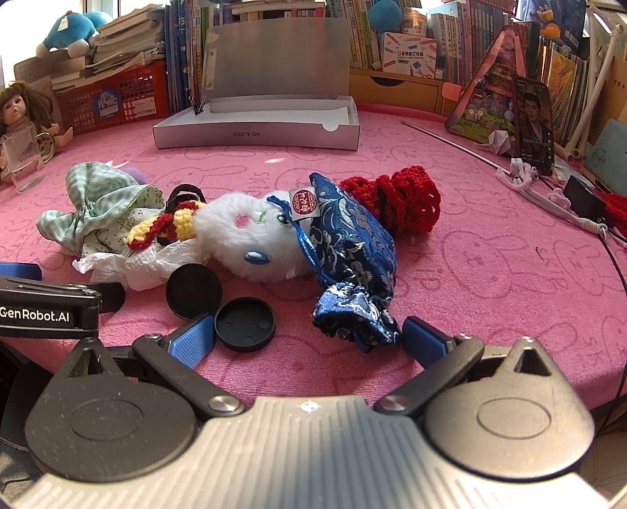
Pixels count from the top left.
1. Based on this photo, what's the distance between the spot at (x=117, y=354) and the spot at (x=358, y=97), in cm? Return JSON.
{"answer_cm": 62.9}
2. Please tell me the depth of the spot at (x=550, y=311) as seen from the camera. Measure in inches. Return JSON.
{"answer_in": 6.2}
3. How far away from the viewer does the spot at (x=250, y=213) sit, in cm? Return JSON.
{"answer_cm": 16.8}
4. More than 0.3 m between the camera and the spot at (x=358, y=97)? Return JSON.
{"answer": true}
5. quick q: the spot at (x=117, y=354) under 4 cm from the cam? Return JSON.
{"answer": false}
